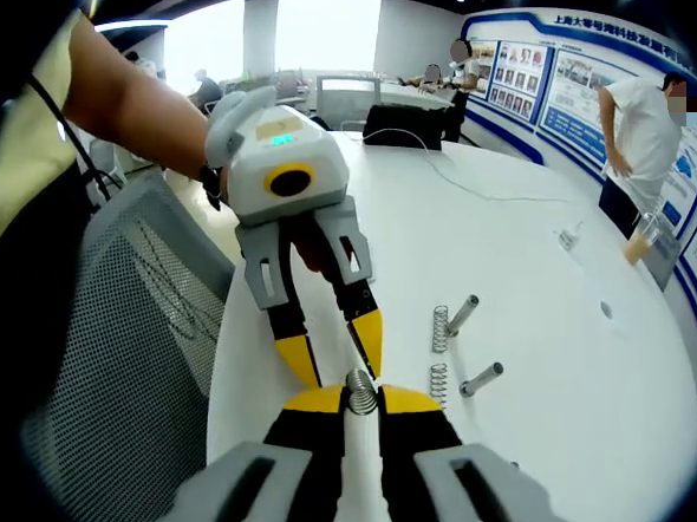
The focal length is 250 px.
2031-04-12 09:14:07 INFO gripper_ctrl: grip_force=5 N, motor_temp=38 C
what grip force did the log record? The log recorded a grip force of 5 N.
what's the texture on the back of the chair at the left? fine mesh
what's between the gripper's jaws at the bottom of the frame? It's holding a coiled metal spring between its fingertips.
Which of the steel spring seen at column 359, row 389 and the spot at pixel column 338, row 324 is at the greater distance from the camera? the spot at pixel column 338, row 324
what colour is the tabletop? white
